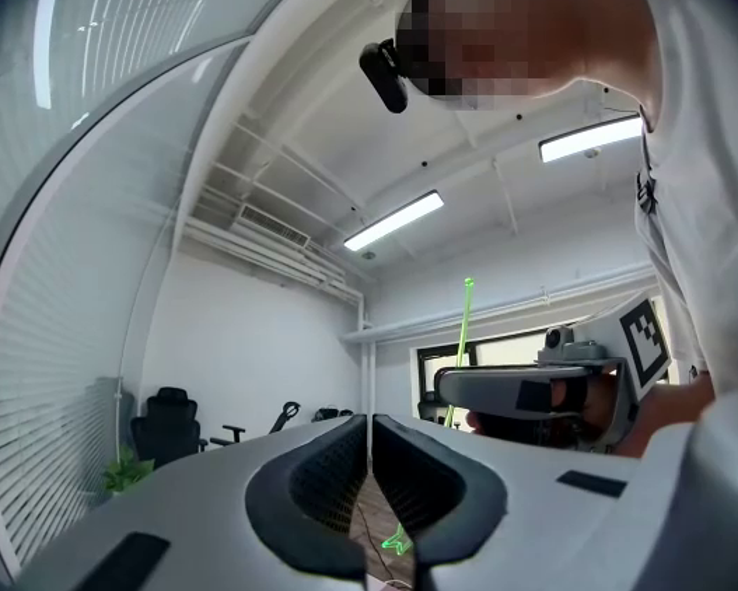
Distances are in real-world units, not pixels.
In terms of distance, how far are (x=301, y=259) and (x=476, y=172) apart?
236.1 centimetres

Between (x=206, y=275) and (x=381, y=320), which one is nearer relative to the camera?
(x=206, y=275)

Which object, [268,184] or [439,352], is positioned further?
[439,352]

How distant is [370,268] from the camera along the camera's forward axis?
3.902 m

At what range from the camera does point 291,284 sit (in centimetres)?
322.5

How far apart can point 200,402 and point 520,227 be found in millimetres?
4567

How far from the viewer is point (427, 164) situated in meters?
2.154

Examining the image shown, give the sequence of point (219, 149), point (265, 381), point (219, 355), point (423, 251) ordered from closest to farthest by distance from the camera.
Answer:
point (219, 149) < point (219, 355) < point (265, 381) < point (423, 251)

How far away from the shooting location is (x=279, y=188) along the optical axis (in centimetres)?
239.2

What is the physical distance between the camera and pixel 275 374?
8.458 ft

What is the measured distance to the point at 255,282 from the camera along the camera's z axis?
2768 mm

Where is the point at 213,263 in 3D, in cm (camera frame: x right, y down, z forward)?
(-199.4, -43.2, 236.2)

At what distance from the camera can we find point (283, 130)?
1.760 metres

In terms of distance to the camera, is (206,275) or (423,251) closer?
(206,275)

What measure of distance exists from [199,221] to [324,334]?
2381mm

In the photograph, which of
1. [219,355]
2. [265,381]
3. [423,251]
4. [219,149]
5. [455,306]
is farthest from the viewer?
[423,251]

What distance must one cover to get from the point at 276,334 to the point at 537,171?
3.946 metres

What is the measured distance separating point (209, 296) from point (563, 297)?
406.1cm

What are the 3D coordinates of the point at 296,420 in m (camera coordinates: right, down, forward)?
(-1.020, 1.735, 2.559)

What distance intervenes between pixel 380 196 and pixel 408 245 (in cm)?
97.8

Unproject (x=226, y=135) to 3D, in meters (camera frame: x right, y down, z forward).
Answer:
(-1.346, -1.551, 1.532)

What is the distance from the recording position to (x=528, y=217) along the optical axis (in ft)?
8.216

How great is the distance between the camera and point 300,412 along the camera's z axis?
2.647 m
